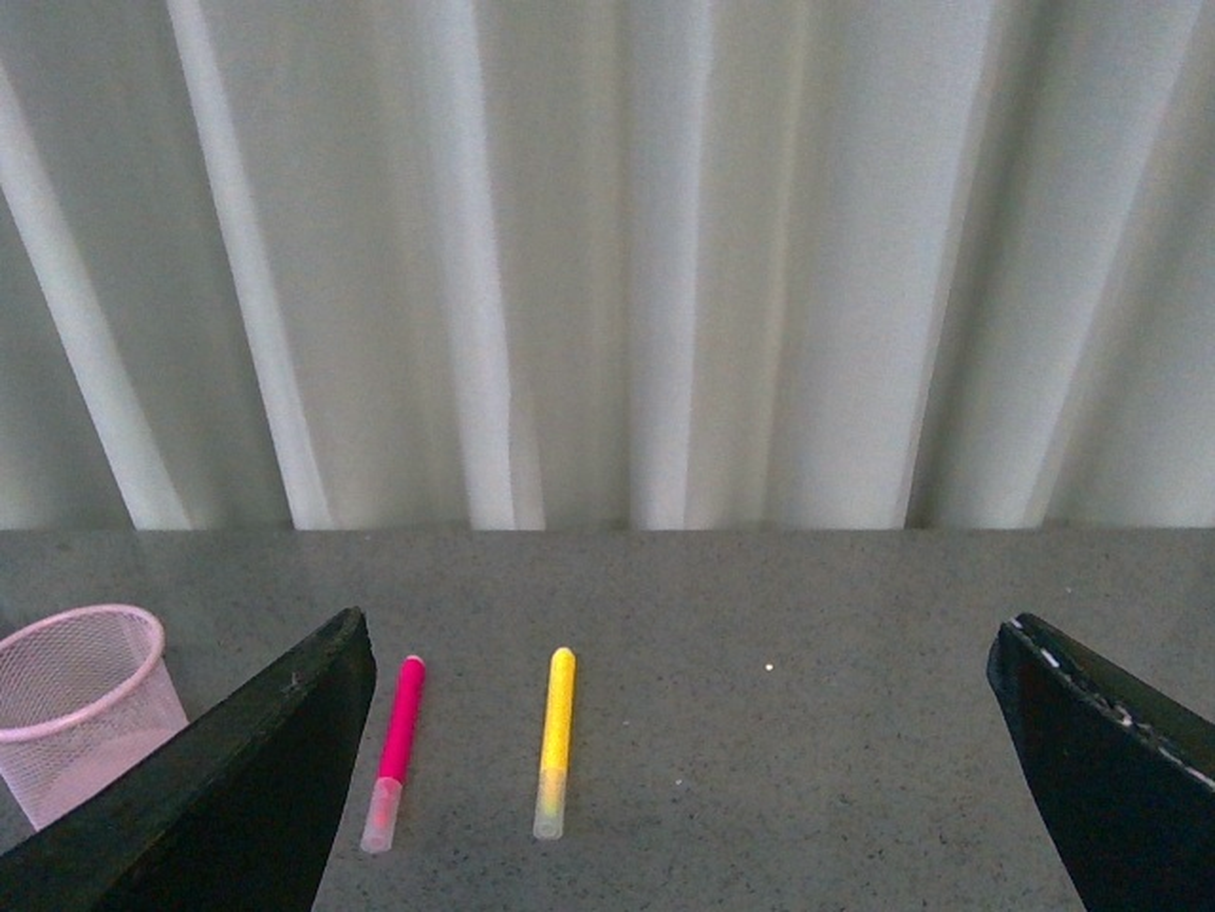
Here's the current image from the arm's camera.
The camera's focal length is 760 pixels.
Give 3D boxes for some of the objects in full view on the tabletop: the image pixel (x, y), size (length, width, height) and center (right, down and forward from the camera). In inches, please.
- yellow marker: [555, 751], [4.7, 0.6, 0.7], [-1.2, 6.5, 17.3] in

